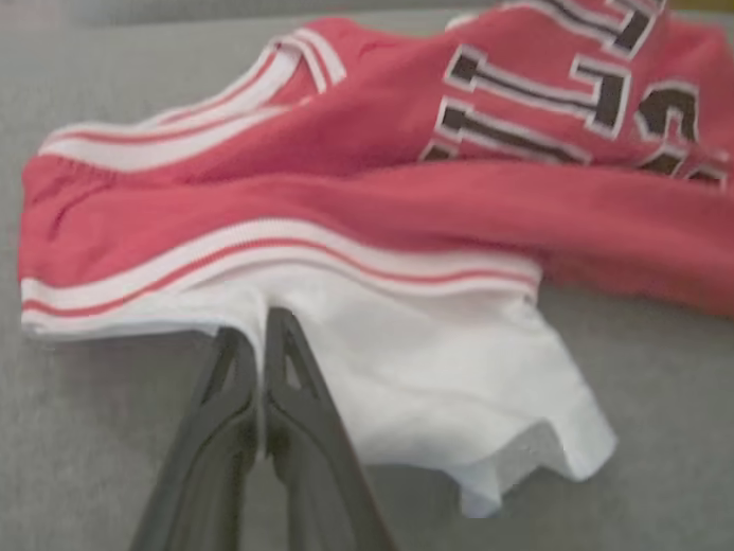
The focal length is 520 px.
Estimate the real-world distance between point (577,424) and point (325,212).
Answer: 9.0cm
Estimate depth: point (583,41).
Answer: 19.7cm
Camera-to-point (119,169) range?
Answer: 16.8cm
i need the depth for point (275,100)
Answer: 21.7cm
Is the distance from the camera to point (596,116) smaller than the distance from the camera to point (325,212)?
Answer: no
What is the direct line distance between point (596,116) and point (119,169)?
Answer: 16.5cm
Is it more than 20cm from the camera to point (236,9)?
Answer: yes
